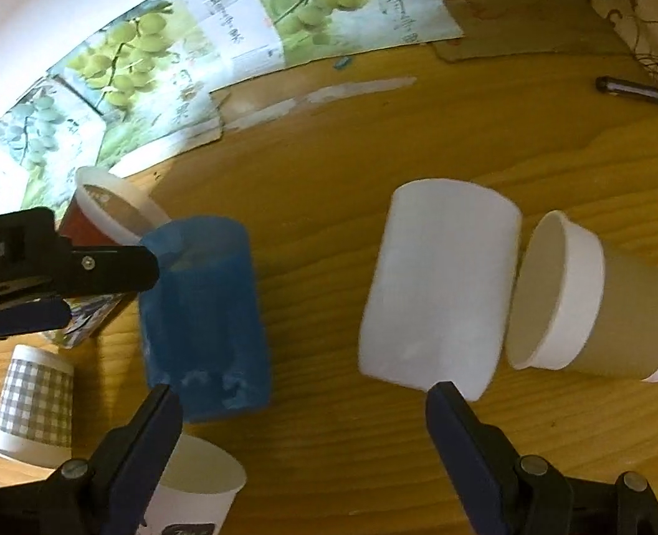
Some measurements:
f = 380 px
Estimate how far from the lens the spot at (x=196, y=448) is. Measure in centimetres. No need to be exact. 19 centimetres
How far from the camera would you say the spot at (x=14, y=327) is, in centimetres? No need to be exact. 16 centimetres
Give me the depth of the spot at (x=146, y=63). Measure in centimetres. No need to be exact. 30 centimetres
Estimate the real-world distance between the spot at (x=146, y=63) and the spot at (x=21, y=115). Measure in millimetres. 164 millimetres
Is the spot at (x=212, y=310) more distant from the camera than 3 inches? yes
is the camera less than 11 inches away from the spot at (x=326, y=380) yes
